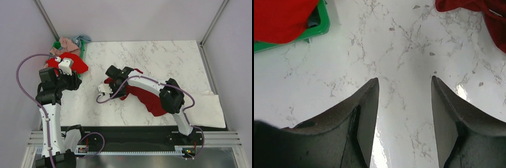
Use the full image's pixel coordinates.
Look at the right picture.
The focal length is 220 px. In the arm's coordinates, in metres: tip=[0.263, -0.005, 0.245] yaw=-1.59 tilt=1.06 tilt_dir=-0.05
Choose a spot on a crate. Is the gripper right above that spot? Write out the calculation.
Crate: at (320, 27)
Where the gripper would land: (398, 89)
Offset right in the image ≈ -0.117 m
Offset up in the image ≈ 0.091 m
Image right, in the arm's axes = (cos(yaw), sin(yaw)) = (cos(-1.59), sin(-1.59)) = (-0.019, -1.000)
Image up, in the arm's axes = (-sin(yaw), cos(yaw)) = (1.000, -0.019)
Move = offset right · image right + offset up · image up = -0.117 · (-0.019, -1.000) + 0.091 · (1.000, -0.019) = (0.093, 0.115) m
Goal = tip + move = (0.263, -0.005) + (0.093, 0.115) = (0.356, 0.110) m
Distance to move = √(0.093² + 0.115²) = 0.148 m
Lined up (within 0.02 m)? 0.148 ≥ 0.02, so no
